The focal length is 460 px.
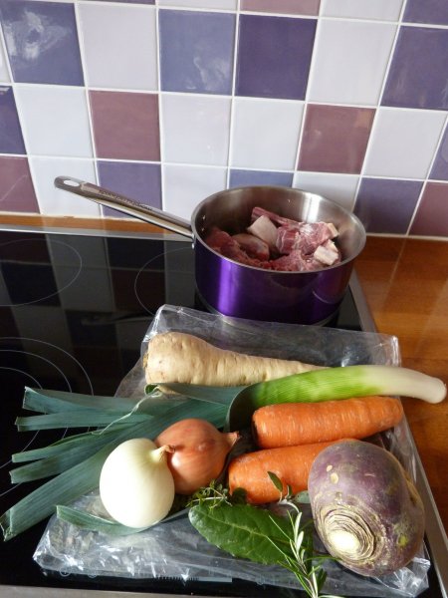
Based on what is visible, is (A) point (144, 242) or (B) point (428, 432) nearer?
(B) point (428, 432)

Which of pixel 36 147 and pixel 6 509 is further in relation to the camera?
pixel 36 147

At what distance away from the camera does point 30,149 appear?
2.90ft

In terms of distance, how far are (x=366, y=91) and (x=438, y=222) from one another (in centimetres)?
33

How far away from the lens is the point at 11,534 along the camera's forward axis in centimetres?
51

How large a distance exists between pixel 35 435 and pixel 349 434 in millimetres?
421

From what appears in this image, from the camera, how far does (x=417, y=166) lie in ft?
2.93

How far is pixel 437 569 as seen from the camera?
0.52m

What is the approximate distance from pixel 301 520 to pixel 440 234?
0.70m

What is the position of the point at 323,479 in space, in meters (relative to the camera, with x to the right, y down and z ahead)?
(0.11, 0.20, 0.51)

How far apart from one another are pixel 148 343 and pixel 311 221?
0.38 m

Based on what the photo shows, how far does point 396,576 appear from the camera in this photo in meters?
0.51

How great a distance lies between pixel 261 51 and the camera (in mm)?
770

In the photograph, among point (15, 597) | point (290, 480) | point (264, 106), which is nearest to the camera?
point (15, 597)

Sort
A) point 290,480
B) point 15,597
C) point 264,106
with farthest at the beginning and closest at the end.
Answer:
point 264,106 → point 290,480 → point 15,597

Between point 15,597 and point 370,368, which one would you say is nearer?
point 15,597

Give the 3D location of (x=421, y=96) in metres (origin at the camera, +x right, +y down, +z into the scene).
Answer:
(0.35, -0.36, 0.81)

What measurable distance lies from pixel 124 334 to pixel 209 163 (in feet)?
1.22

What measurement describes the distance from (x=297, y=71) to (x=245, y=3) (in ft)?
0.44

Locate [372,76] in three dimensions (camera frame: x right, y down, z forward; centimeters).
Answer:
(26, -38, 79)

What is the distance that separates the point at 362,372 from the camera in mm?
657

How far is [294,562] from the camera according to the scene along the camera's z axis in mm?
477

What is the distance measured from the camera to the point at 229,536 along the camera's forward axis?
1.65ft
